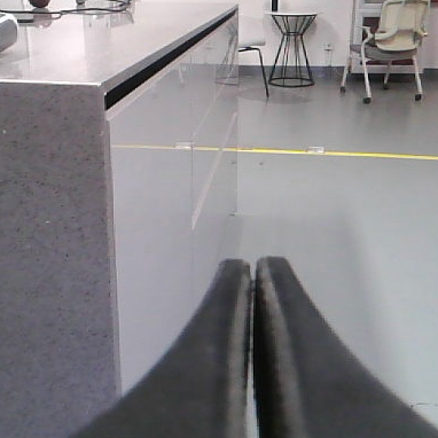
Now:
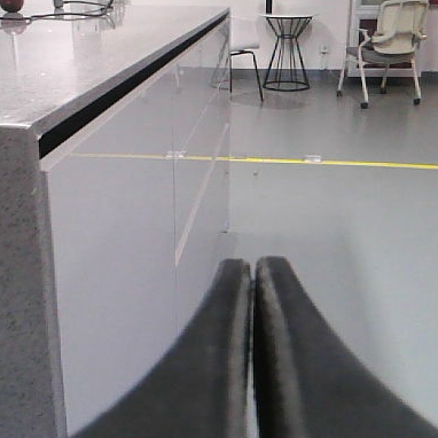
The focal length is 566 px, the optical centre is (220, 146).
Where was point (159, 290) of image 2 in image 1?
[181, 243]
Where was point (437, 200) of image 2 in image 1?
[433, 187]
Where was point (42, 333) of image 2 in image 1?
[104, 244]
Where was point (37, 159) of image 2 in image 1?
[103, 110]
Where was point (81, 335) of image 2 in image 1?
[128, 255]
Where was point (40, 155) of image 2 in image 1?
[105, 108]
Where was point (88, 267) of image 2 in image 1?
[133, 203]
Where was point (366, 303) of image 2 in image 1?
[363, 276]
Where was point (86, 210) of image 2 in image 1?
[132, 157]
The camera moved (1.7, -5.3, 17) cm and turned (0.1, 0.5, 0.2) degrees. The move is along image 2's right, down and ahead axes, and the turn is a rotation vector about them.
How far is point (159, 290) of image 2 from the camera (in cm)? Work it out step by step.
In image 1: (181, 243)
Lens distortion: small
Corrected for the turn = (181, 243) rotated by (-0.1, -0.5, -0.2) degrees = (176, 244)
Disparity in y = 244 - 290 = -46 px
Pixels from centre = 244 - 146 = 98 px
Depth = (focal length · move down - pixels from centre · move ahead) / disparity = (566 · (-5.3) - 98 · 17) / (-46) = (-2999.8 - 1666) / (-46) = -4665.8 / (-46) = 101.4 cm
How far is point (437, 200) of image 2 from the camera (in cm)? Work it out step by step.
In image 1: (433, 187)
Lens distortion: small
Corrected for the turn = (433, 187) rotated by (-0.1, -0.5, -0.2) degrees = (428, 187)
Disparity in y = 187 - 200 = -13 px
Pixels from centre = 187 - 146 = 41 px
Depth = (focal length · move down - pixels from centre · move ahead) / disparity = (566 · (-5.3) - 41 · 17) / (-13) = (-2999.8 - 697) / (-13) = -3696.8 / (-13) = 284.4 cm
